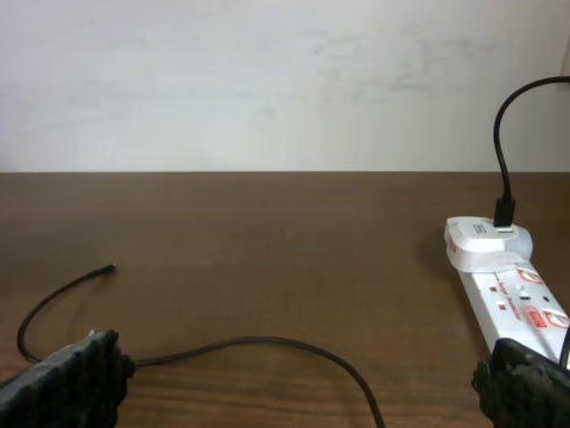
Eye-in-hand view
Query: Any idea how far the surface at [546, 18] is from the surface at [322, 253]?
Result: roughly 17.2 inches
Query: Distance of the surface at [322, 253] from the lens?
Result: roughly 16.9 inches
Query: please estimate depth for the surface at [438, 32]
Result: roughly 20.2 inches
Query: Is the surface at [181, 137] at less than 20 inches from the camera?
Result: no
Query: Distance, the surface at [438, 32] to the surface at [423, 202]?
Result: roughly 9.2 inches
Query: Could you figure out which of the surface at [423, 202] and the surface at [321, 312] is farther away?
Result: the surface at [423, 202]
